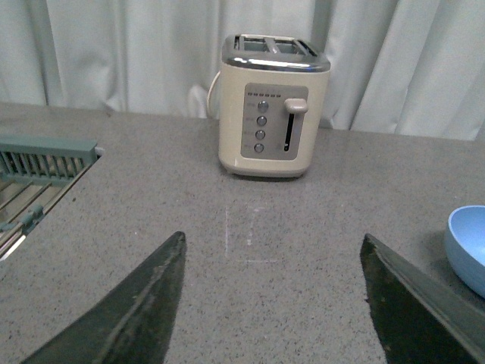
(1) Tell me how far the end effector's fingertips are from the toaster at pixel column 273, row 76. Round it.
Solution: About 33 centimeters
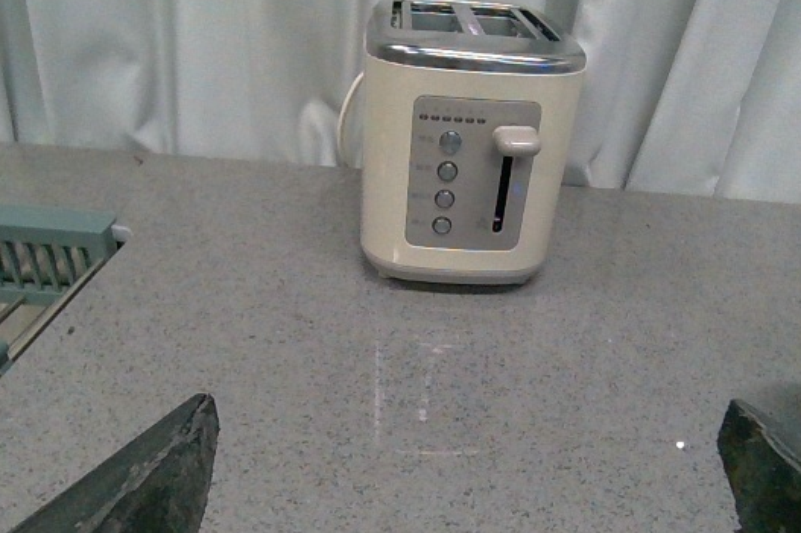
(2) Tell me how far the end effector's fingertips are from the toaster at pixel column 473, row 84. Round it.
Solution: About 33 centimeters
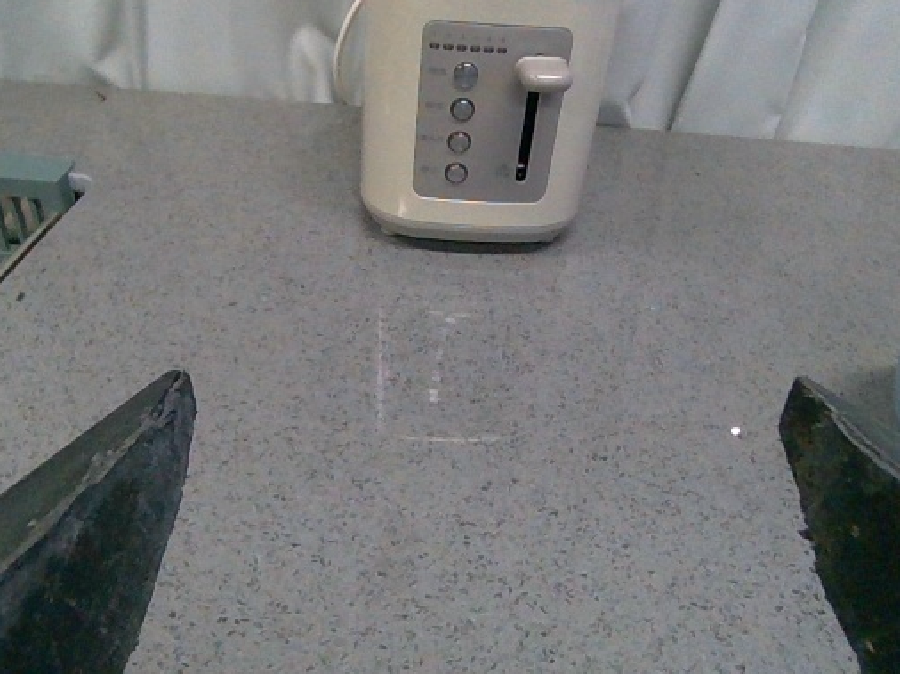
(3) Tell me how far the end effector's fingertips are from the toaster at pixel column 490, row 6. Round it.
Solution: About 33 centimeters
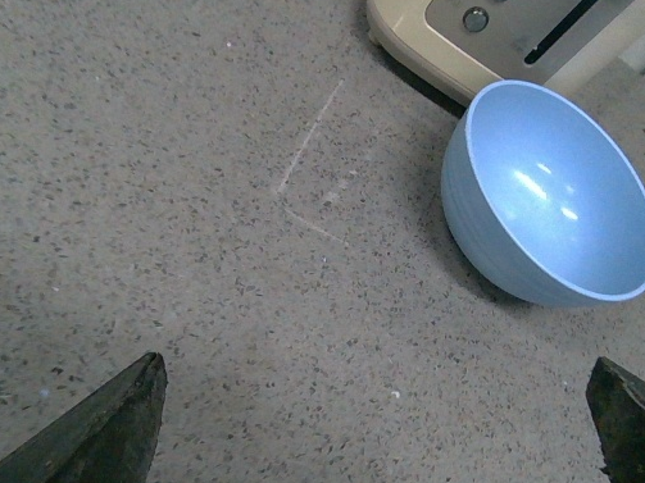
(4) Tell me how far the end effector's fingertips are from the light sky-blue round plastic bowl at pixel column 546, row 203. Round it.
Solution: About 27 centimeters
